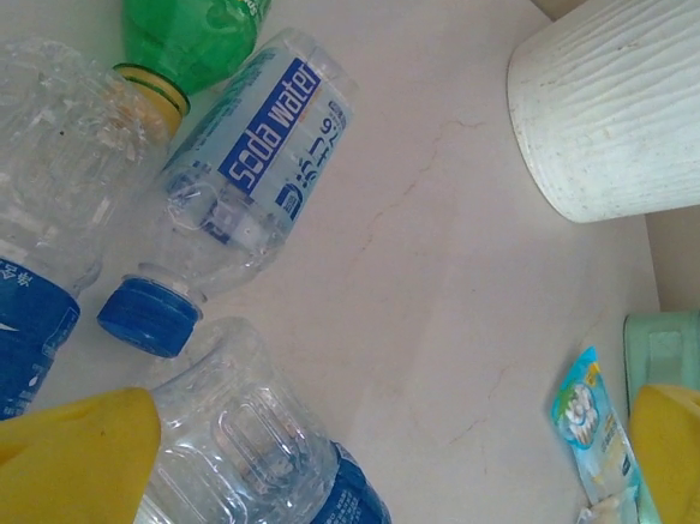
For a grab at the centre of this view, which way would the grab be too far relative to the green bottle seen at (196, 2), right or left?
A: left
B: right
B: right
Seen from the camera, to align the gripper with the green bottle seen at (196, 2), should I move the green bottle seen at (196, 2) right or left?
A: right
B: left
A: right
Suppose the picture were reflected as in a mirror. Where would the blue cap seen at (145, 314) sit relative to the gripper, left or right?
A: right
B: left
A: right
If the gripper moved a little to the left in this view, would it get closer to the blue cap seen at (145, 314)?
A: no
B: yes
B: yes
